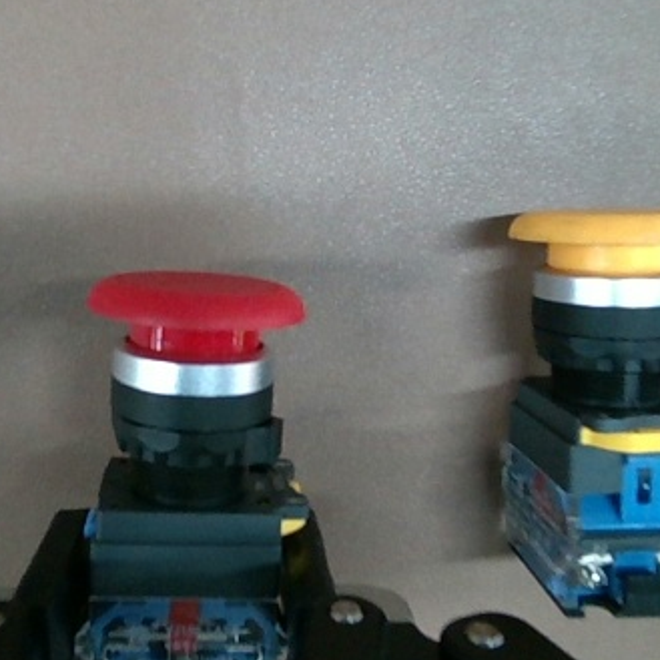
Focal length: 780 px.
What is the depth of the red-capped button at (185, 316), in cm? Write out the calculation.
Real span ≈ 3.4 cm
Edges: (109, 316), (303, 316)
Span in pixels = 303 - 109 = 194 px
Distance from the camera = focal length * real span / span in pixels = 780 * 3.4 / 194 = 13.7 cm
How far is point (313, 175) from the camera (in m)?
0.166
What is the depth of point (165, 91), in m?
0.164
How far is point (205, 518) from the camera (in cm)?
13.3
